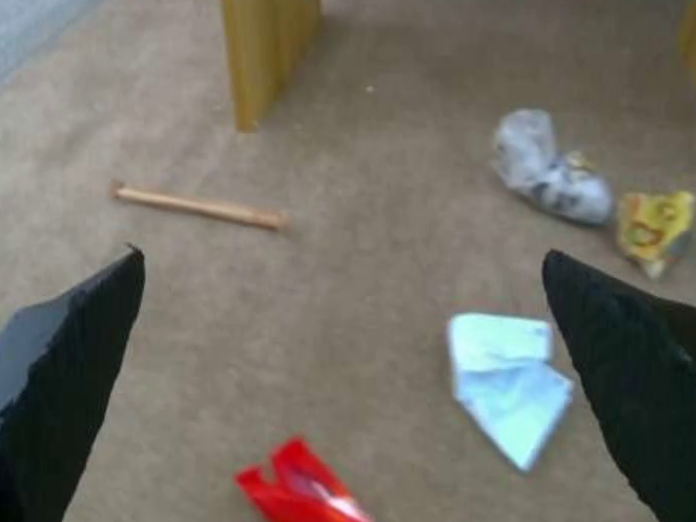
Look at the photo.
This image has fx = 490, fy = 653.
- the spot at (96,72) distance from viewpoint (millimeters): 919
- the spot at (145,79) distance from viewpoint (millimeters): 892
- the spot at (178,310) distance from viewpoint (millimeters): 535
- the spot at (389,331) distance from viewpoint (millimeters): 513
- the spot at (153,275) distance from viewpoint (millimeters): 571
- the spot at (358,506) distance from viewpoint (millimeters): 371
